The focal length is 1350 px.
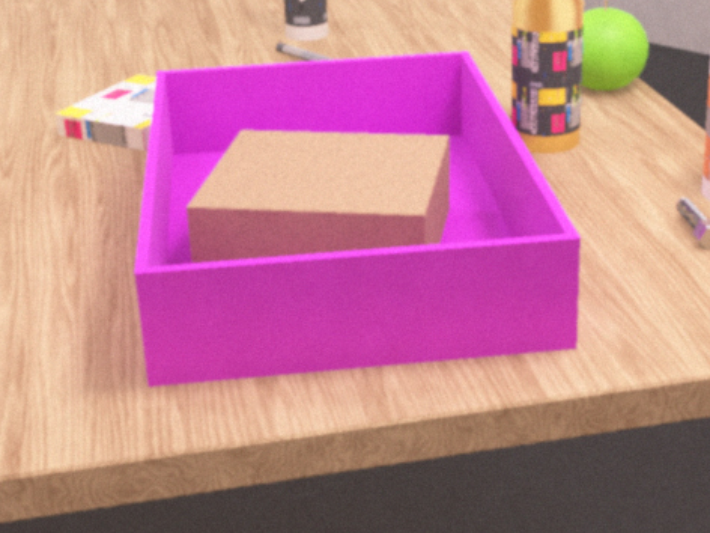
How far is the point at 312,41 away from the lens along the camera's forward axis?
1.44 metres

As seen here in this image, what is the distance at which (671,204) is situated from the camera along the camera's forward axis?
1016 mm

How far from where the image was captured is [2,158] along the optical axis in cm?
115.6

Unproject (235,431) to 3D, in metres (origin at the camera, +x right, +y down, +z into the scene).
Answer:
(-0.067, 0.092, 0.759)

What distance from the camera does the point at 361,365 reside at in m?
0.81

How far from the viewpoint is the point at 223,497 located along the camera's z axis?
6.774 feet

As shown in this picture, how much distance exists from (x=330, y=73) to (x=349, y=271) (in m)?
0.37

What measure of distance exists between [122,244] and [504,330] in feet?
1.04

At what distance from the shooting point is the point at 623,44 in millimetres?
1211

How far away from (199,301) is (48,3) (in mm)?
936

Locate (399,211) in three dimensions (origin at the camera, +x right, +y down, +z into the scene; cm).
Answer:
(2.9, -3.5, 87.0)

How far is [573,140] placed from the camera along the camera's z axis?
1.12m

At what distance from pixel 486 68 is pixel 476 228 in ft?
1.27

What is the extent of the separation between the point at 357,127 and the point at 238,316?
1.276 ft

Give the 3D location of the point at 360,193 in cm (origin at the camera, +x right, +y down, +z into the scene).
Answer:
(0.4, -4.9, 90.0)

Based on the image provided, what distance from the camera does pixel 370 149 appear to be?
0.97 m

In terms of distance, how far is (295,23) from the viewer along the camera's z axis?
1433mm
